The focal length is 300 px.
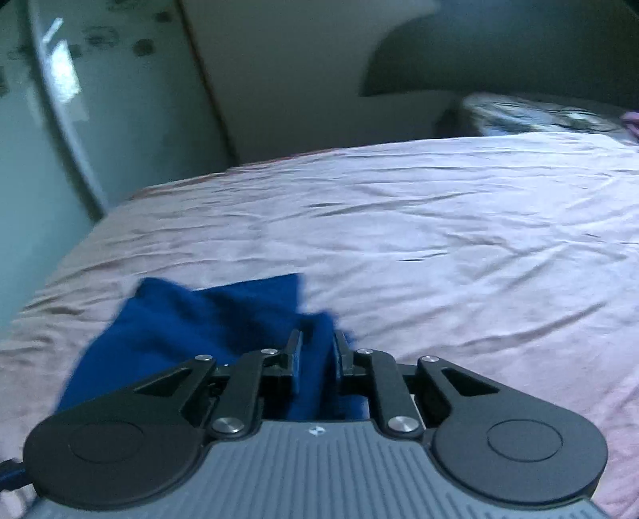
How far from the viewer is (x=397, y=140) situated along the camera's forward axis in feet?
3.912

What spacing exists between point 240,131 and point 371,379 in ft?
5.127

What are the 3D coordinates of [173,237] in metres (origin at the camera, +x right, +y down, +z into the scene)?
(-0.208, -0.041, 0.398)

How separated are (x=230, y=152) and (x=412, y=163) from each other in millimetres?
1344

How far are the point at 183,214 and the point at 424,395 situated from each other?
47.8cm

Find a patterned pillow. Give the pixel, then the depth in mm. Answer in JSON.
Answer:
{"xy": [539, 116], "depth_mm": 517}

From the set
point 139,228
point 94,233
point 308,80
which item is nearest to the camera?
point 139,228

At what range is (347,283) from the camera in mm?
236

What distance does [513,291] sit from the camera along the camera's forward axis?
7.04 inches

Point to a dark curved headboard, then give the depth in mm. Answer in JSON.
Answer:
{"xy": [499, 60], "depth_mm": 790}

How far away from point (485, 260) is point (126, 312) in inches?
11.78

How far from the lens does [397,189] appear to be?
339 millimetres

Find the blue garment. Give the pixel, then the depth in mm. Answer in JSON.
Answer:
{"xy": [192, 316], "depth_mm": 206}

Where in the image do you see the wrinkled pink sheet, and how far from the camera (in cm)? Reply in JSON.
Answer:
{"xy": [439, 238], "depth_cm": 24.8}

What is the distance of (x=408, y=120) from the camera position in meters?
1.114

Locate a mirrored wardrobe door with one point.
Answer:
(60,119)

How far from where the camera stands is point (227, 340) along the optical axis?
6.95 inches

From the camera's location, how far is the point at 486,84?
2.889ft

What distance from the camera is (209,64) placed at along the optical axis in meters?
1.172

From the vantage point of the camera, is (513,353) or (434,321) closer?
(513,353)

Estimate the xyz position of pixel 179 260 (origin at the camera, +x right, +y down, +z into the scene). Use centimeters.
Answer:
(-16.8, -0.7, 34.0)

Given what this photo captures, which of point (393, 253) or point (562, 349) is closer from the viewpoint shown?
point (562, 349)
